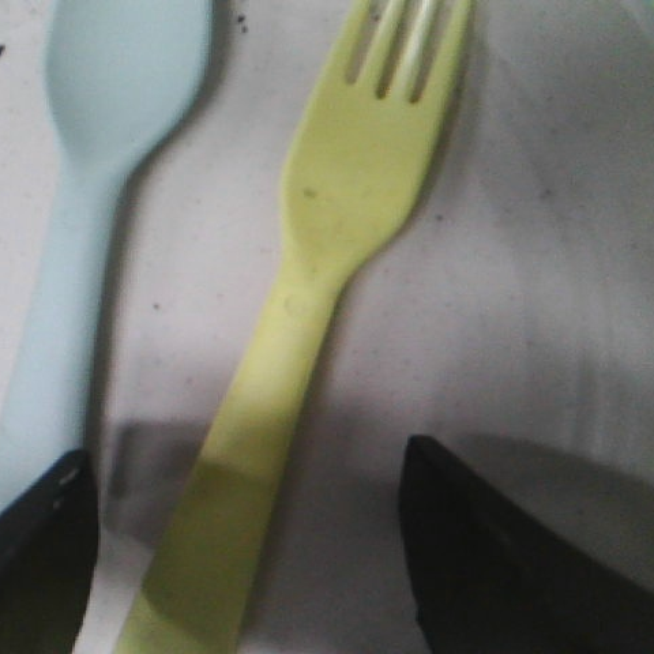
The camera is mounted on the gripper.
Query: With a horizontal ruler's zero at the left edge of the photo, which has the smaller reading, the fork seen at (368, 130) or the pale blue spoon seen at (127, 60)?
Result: the pale blue spoon
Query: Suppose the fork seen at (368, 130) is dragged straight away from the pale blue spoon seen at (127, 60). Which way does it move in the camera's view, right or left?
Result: right
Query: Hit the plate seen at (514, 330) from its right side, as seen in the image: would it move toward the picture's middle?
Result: yes
